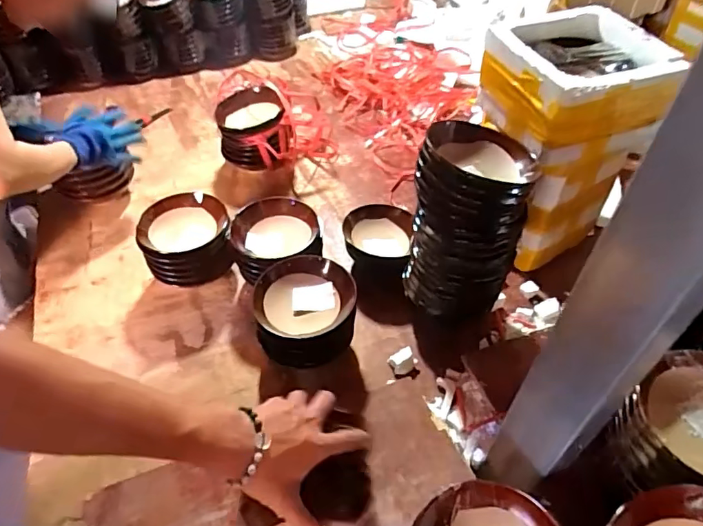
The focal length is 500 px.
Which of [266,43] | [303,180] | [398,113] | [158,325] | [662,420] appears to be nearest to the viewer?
[662,420]

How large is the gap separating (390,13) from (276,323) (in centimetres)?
147.8

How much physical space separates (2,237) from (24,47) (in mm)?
774

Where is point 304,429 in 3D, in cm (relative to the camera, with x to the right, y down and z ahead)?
(-5.0, 17.6, 52.8)

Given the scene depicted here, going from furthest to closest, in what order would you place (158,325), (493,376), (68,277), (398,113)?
(398,113)
(68,277)
(158,325)
(493,376)

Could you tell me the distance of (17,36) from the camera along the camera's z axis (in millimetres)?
1460

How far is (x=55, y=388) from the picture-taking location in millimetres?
404

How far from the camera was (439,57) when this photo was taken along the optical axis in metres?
1.453

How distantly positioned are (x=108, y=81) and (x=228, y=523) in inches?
54.46

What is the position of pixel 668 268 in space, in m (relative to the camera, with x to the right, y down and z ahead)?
(0.229, 0.004, 0.361)

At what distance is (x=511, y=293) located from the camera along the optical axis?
969mm

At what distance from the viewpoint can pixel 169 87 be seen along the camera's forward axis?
1517mm

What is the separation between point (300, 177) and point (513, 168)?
63.7cm

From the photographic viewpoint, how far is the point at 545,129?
2.471 ft

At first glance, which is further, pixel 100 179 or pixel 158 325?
pixel 100 179

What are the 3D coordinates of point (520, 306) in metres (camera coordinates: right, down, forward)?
(0.319, 0.081, 0.945)

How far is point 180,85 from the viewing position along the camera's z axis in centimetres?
155.0

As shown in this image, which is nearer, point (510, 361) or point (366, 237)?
point (510, 361)

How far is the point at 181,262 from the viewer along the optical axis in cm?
88.3

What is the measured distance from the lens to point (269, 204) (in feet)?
3.093

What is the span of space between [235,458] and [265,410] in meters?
0.075

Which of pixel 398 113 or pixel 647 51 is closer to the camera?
pixel 647 51

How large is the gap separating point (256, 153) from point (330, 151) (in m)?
0.207
